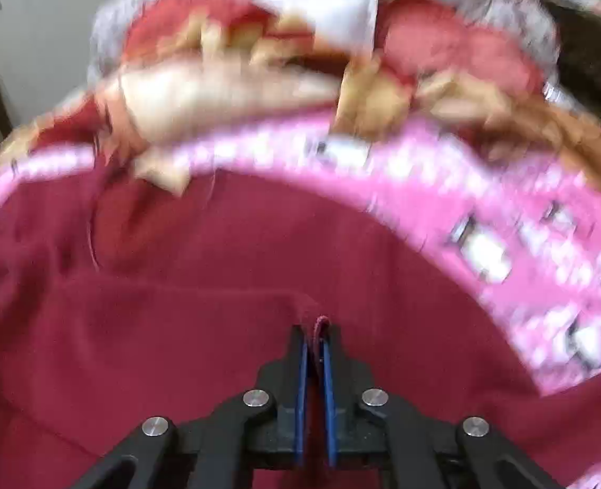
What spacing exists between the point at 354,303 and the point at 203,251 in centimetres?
8.3

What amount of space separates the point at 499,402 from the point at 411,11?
777 mm

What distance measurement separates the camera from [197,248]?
0.170 metres

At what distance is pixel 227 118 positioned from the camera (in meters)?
0.256

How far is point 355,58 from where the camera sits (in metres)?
0.254

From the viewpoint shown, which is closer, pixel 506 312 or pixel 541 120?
pixel 506 312

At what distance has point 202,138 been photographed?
0.842ft

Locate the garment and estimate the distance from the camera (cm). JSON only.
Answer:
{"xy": [221, 350], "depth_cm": 13.3}

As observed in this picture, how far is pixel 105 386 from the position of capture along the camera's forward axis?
132 millimetres

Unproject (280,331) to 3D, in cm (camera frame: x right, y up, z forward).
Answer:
(-0.8, -3.6, 13.3)

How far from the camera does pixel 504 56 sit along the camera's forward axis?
508 mm

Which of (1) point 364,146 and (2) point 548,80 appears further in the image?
(2) point 548,80

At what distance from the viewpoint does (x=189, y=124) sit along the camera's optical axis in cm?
24.4

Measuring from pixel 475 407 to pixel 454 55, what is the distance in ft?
2.159

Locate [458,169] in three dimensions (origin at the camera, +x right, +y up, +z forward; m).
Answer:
(0.118, 0.057, 0.219)

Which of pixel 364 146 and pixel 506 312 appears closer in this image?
pixel 506 312

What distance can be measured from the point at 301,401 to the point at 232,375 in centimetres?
6.2

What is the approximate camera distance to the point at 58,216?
0.195 meters
